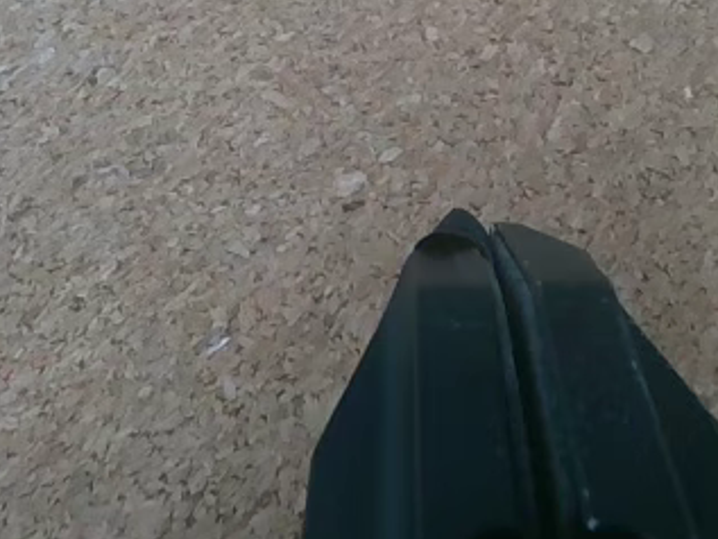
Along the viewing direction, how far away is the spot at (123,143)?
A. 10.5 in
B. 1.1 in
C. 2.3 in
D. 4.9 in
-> D
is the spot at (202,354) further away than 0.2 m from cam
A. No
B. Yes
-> A
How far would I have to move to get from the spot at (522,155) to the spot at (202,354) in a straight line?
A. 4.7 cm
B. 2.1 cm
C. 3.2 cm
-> A
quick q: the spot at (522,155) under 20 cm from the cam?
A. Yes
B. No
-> A
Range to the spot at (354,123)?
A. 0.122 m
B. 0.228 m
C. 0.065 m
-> A
